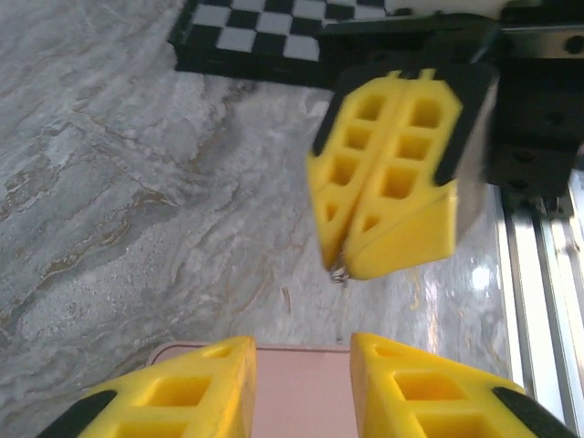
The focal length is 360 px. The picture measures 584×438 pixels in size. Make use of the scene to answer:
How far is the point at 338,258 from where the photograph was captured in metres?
0.114

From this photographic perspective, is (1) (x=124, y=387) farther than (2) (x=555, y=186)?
No

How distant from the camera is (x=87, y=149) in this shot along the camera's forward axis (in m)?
0.386

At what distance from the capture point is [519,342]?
12.20 inches

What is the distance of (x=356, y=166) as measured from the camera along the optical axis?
0.117 metres

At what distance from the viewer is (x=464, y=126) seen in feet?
0.331

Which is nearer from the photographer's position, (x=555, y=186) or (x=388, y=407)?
(x=388, y=407)

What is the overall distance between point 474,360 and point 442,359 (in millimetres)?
274

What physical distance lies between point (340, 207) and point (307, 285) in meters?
0.223

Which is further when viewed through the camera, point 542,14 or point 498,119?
point 498,119

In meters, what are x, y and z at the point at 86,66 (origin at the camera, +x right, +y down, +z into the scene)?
(-0.266, -0.194, 0.448)

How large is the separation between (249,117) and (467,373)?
39.2 centimetres

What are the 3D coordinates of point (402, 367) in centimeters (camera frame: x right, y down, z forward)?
(2.1, 2.9, 7.0)

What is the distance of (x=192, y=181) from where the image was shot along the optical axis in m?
0.373

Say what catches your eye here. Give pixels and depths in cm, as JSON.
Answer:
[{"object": "key", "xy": [339, 272], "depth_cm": 12.3}]

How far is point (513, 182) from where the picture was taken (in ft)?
0.479

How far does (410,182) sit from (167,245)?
10.99 inches

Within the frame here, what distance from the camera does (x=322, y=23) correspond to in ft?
1.469
